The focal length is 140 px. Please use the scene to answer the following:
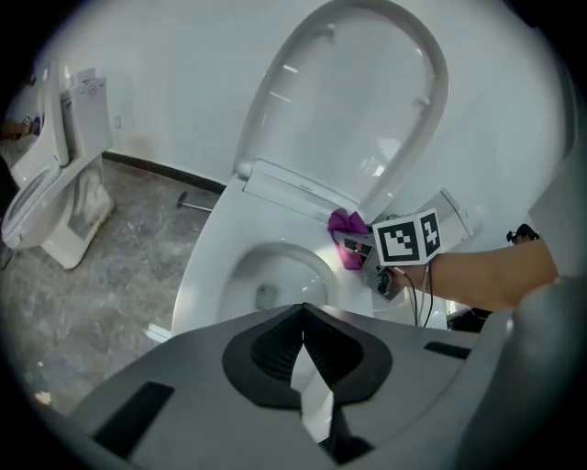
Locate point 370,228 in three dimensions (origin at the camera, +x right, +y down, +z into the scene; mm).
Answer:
(152, -15, 277)

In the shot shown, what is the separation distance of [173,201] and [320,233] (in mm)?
901

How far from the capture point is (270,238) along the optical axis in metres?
0.27

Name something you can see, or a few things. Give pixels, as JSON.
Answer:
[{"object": "lid", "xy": [358, 102]}]

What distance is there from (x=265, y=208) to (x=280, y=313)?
24.2cm

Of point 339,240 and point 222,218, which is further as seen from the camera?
point 339,240

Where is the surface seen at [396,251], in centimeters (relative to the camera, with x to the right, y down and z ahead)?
(13.6, 2.3, 16.9)

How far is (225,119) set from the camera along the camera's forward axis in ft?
1.62

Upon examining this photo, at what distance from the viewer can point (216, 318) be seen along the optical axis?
0.16 metres

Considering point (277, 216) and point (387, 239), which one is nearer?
point (387, 239)

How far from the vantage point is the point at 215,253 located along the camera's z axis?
0.20m

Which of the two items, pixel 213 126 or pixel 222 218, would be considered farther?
pixel 213 126

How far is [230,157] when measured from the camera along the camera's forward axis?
2.111 ft

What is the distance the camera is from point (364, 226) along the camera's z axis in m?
0.27

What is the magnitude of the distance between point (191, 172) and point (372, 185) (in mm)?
986

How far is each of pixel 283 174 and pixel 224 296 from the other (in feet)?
0.95

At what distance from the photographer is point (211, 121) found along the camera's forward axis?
493 millimetres

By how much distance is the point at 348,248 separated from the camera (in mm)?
268
